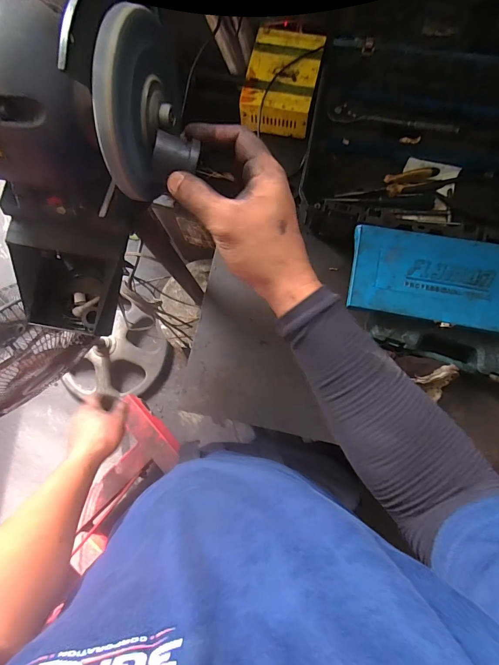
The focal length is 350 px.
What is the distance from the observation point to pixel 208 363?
678mm

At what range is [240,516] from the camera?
1.023ft

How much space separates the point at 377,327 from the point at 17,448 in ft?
5.011

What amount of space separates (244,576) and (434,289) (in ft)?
1.686

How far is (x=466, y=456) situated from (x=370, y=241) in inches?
15.79

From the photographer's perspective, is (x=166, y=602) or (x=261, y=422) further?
(x=261, y=422)

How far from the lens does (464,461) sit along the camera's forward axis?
28.9cm

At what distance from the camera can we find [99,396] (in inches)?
25.09

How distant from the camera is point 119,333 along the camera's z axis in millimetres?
1408

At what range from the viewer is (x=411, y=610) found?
195mm

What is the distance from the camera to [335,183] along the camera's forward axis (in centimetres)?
72.6

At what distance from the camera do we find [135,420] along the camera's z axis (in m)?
1.230

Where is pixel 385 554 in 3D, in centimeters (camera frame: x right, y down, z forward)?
(9.6, 15.8, 24.7)

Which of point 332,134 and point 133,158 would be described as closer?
point 133,158

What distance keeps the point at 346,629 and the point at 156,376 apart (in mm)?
1321

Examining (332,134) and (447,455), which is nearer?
(447,455)

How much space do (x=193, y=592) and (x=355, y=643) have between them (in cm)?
9.7

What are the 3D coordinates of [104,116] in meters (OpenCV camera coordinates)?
(-0.104, -0.156, 0.250)

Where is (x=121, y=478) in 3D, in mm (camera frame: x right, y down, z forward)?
(-447, 510, 1211)

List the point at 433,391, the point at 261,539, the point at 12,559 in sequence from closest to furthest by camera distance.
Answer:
the point at 261,539 < the point at 12,559 < the point at 433,391

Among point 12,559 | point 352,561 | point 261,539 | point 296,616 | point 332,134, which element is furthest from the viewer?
point 332,134

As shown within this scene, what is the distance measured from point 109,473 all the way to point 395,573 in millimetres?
1197

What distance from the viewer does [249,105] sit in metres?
0.681
